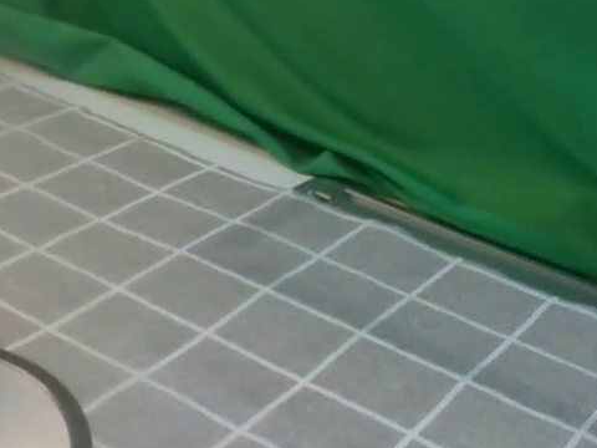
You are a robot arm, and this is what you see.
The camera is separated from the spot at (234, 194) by 21.4 in.
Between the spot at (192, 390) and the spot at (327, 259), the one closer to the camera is the spot at (192, 390).
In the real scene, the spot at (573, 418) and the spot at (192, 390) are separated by 5.5 in, point to point.
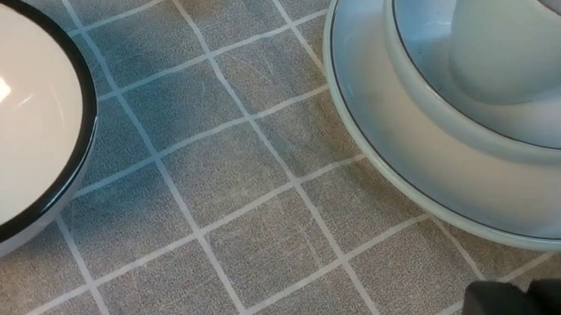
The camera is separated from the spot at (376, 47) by 13.1 in.
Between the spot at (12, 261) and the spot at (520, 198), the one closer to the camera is the spot at (12, 261).
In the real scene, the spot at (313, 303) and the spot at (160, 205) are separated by 3.0 in, point to point.
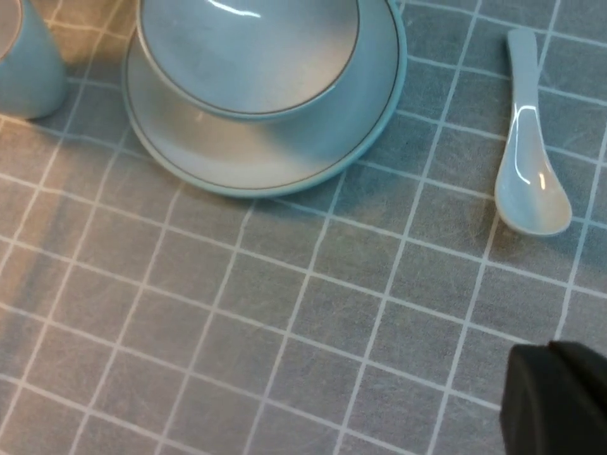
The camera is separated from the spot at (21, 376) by 14.1 in.
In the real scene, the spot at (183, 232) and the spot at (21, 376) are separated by 5.1 in, point to point.
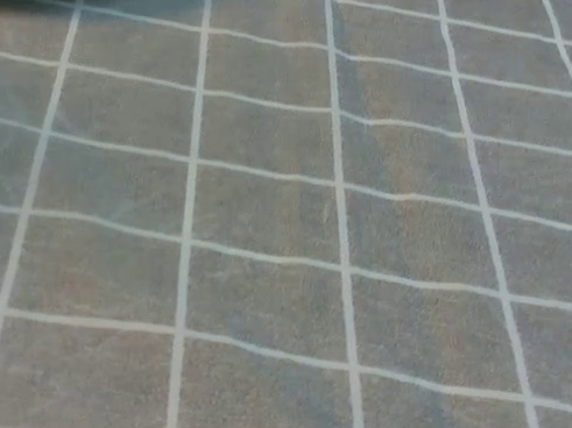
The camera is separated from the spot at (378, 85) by 15.4 in.
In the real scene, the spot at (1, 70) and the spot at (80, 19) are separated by 1.8 in, point to point.
